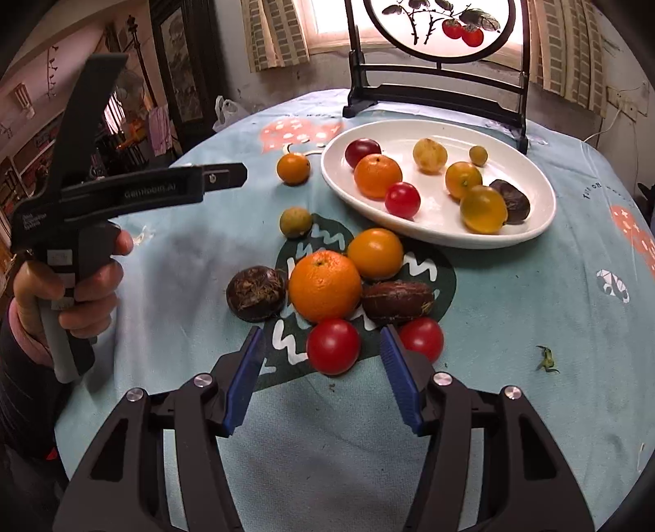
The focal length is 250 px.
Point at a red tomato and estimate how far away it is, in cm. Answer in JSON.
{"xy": [402, 199], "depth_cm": 18.3}
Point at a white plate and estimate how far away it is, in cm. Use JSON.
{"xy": [528, 172], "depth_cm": 20.6}
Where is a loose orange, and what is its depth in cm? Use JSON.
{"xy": [293, 168], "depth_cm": 26.5}
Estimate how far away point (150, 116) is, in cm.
135.1
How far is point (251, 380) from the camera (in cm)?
9.2
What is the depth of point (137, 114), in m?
1.574
